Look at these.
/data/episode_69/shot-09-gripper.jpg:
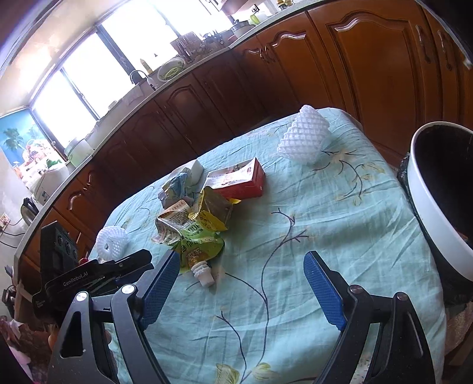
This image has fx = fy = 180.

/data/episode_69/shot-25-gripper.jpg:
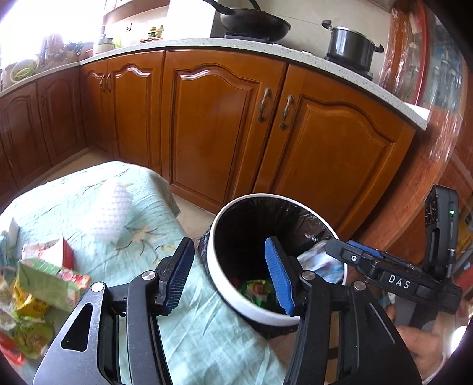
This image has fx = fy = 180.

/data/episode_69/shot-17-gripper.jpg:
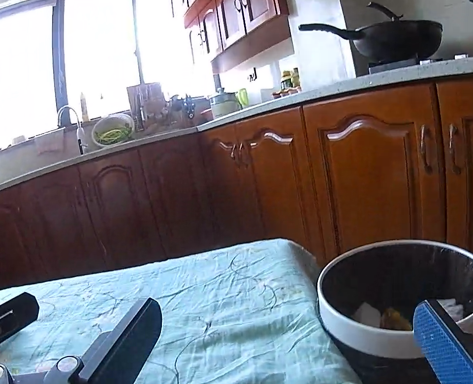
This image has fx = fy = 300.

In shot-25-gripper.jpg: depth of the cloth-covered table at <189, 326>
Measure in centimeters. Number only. 15.0
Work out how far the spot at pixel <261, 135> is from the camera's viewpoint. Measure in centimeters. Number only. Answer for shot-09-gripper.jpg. 35.2
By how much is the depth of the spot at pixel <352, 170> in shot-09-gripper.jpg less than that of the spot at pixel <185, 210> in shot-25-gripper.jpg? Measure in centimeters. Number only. 72.3
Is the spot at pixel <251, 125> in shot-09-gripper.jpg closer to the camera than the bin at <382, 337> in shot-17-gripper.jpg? no
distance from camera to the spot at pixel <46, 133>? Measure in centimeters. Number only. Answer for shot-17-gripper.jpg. 178.3
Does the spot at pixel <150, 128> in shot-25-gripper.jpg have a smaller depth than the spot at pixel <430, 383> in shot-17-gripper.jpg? no
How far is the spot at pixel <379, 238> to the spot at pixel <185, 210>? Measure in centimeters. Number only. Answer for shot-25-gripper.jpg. 88.1
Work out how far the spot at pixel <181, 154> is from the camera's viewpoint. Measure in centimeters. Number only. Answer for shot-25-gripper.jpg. 75.7
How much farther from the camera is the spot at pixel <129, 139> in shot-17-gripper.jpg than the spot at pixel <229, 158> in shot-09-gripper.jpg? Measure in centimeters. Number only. 153.3
